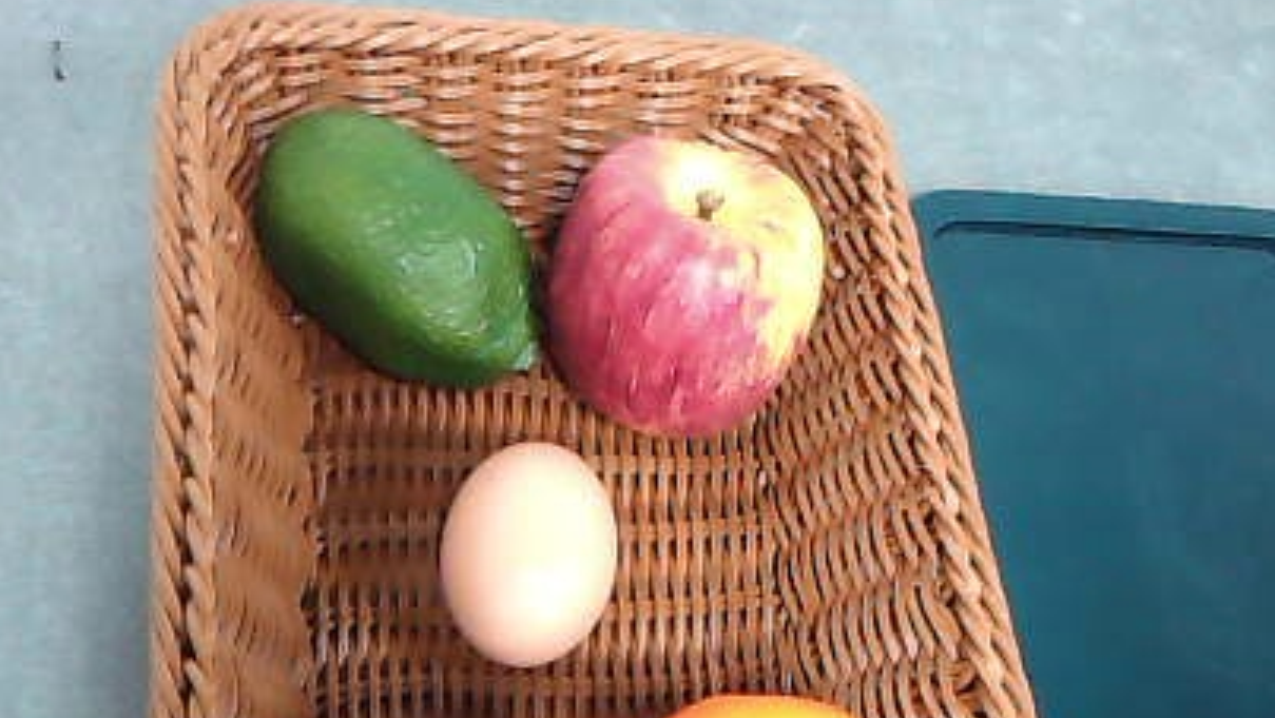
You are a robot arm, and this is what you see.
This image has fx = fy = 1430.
Prompt: If the robot picked up the red-yellow apple, would it need to carry it left or right to reach the green avocado?
Response: left

Prompt: Direction check: does moving the wicker basket seen at <226, 593> to the tan egg mean going left or right in the image?
Response: right

Prompt: If the gripper fingers can only open to 9 cm, is the tan egg narrow enough to fit between them?
Response: Yep.

Prompt: The tan egg doesn't move. Which direction in the frame, up or down, does the red-yellow apple have to travel to reach it?
Response: down

Prompt: is the red-yellow apple more than 5 cm across
Response: Yep.

Prompt: Is the green avocado wider than a width of 2.6 cm?
Response: Yep.

Prompt: I need the image direction: is the wicker basket seen at <226, 593> up or down from the red-yellow apple in this shot?
Response: down

Prompt: Vertically in the frame, which direction is the green avocado from the wicker basket seen at <226, 593>: down or up?
Response: up

